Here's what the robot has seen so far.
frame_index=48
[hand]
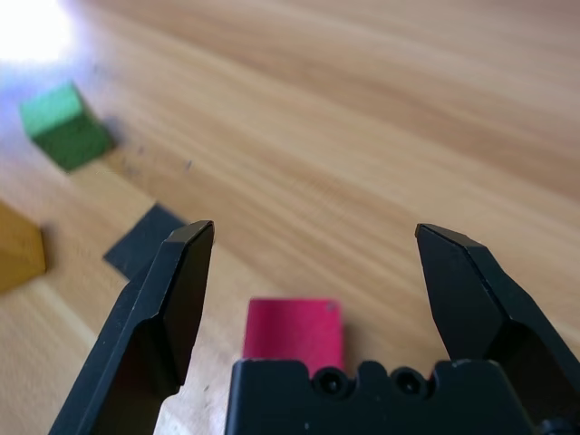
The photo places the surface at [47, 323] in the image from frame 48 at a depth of 8 in.
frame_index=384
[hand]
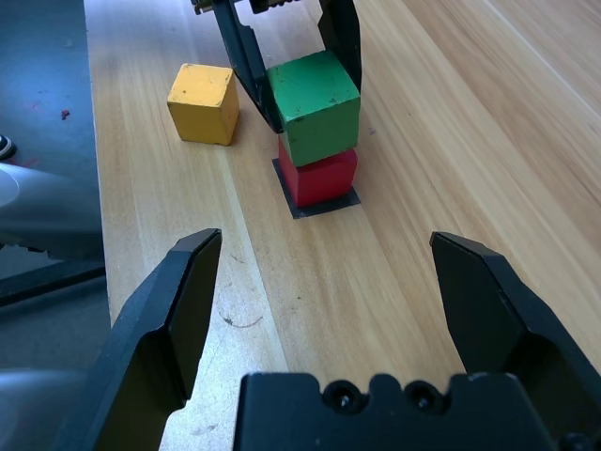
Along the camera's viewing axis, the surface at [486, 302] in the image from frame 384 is 4 in out.
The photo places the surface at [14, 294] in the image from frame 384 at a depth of 34 in.
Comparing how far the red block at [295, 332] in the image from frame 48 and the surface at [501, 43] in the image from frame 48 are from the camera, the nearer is the red block at [295, 332] in the image from frame 48.
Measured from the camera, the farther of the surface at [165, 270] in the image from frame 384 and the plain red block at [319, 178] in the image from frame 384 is the plain red block at [319, 178] in the image from frame 384.
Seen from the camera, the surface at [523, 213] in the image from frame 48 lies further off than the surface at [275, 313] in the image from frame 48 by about 2 in.
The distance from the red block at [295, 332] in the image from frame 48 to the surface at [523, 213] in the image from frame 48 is 6 in.
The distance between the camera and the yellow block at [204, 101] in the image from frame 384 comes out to 10 in.
